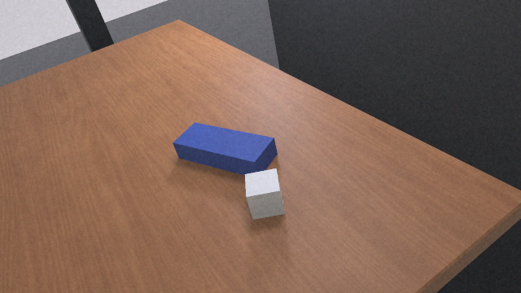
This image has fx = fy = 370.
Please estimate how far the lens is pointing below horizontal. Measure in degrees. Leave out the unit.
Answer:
37
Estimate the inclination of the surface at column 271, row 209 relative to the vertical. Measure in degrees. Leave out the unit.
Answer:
0
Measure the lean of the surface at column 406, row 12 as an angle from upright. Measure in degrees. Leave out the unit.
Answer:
0
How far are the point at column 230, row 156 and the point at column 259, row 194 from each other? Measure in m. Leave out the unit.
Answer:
0.090
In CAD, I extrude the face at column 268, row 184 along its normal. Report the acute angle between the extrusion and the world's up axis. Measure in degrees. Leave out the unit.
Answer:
0
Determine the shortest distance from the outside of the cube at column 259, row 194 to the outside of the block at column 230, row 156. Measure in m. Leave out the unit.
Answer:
0.028
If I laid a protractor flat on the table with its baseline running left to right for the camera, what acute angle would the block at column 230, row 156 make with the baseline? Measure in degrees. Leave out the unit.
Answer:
30
